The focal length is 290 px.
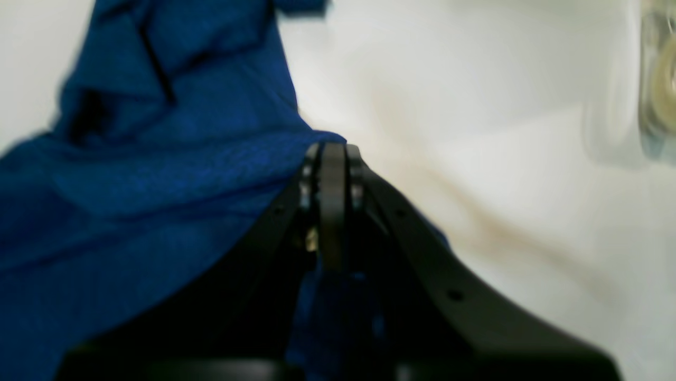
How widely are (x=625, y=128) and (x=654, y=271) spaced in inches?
3.07

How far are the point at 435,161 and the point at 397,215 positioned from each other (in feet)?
0.293

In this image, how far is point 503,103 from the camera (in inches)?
6.33

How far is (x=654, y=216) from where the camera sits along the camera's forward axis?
0.153m

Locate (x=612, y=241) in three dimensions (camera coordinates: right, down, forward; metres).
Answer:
(0.148, 0.027, 0.153)

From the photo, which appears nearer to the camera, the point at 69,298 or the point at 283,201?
the point at 283,201

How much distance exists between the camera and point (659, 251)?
0.152 metres

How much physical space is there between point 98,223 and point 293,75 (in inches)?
5.49

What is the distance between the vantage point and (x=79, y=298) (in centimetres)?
16.1

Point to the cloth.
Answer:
(132, 184)

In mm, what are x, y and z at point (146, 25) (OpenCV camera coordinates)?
(-114, -98, 170)

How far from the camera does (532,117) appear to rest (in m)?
0.159

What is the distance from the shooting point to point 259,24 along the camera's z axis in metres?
0.171

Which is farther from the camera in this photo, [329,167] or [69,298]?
[69,298]

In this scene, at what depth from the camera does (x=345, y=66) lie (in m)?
0.169

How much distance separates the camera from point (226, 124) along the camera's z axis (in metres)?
0.163

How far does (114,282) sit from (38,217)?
58 millimetres
